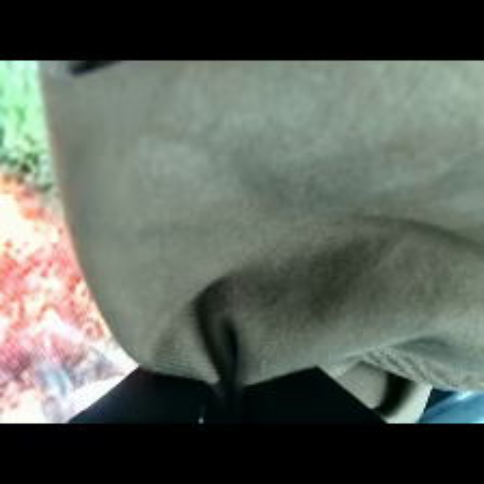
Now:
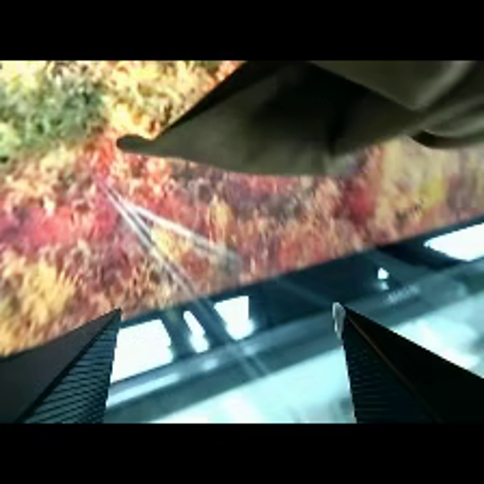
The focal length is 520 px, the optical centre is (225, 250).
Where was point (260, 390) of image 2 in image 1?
out of view
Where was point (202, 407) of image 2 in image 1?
out of view
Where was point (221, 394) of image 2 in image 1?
out of view
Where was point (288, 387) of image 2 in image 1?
out of view
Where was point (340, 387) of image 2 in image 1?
out of view
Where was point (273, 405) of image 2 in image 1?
out of view
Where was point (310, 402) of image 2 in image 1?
out of view
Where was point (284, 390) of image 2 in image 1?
out of view
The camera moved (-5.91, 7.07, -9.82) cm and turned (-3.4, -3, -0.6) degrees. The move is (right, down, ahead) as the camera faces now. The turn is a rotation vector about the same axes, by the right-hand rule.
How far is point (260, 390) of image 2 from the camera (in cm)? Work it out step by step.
Same point in image 1: out of view, so can't triangulate
Depth by eye ≈ 32.6 cm
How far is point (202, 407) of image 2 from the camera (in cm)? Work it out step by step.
Same point in image 1: out of view, so can't triangulate
Depth by eye ≈ 30.9 cm
